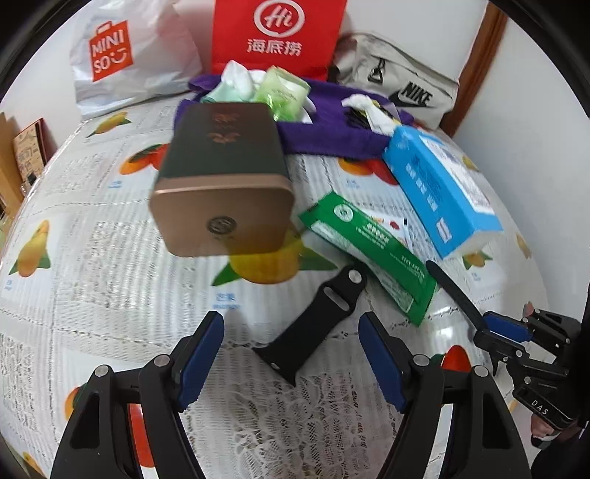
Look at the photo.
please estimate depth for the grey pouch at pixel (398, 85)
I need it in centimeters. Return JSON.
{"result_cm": 33.6}
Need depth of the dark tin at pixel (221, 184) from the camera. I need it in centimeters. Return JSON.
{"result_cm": 10.5}
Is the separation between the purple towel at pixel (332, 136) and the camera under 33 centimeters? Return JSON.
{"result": true}
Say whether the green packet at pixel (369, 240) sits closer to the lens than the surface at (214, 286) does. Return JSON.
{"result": false}
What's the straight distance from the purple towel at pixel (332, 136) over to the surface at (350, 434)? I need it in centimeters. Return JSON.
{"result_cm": 26.3}
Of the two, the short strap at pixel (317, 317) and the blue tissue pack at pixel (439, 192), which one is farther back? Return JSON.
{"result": "blue tissue pack"}
